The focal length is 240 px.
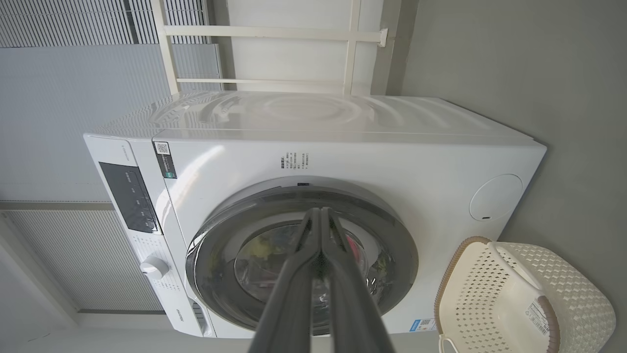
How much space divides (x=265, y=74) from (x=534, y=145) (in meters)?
0.90

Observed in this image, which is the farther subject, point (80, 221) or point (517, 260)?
point (80, 221)

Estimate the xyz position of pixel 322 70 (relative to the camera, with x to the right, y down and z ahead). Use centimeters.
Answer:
(3.6, -43.9, 97.6)

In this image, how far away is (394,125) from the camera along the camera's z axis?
0.44 metres

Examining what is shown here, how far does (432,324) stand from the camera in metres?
0.64

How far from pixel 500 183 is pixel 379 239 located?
0.765 feet

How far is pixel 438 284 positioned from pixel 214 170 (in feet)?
1.78

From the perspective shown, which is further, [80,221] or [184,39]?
[80,221]

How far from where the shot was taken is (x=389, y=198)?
41.7 cm

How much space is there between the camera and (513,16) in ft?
1.49

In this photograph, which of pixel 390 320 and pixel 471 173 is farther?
pixel 390 320

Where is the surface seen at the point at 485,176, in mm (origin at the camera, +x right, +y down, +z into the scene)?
(292, 0, 398)

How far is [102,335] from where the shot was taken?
4.871ft

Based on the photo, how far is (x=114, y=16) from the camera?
0.80 m

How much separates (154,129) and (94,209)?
1.15m

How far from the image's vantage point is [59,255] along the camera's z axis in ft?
4.16

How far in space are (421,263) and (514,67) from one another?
0.44m

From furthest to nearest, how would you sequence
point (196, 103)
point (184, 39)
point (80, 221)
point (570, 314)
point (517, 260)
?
point (80, 221), point (184, 39), point (196, 103), point (517, 260), point (570, 314)

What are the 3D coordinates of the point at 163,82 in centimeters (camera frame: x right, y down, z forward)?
(-59.2, -37.1, 91.7)

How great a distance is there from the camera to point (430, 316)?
2.029 ft

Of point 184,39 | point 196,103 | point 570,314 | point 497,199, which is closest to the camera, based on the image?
point 570,314

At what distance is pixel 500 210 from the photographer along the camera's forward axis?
1.435 ft

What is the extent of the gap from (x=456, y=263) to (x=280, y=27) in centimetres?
90.2
